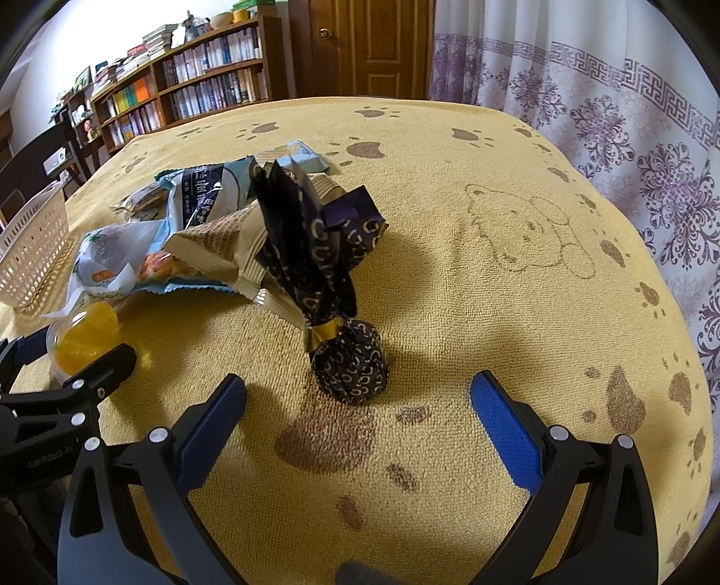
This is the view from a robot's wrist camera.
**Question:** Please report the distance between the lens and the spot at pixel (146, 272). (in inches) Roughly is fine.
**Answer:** It's 5 in away.

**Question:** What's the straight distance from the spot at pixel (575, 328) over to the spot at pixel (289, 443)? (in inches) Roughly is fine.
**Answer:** I'd say 6 in.

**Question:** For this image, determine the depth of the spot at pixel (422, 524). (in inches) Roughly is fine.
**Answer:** Depth: 3 in.

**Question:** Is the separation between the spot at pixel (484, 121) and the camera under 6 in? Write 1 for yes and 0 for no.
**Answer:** 0

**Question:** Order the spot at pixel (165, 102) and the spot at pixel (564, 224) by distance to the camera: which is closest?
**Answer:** The spot at pixel (564, 224), I think.

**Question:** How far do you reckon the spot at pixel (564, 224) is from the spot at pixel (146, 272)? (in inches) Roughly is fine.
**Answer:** roughly 12 in

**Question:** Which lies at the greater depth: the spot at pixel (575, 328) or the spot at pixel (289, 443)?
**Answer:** That's the spot at pixel (575, 328).

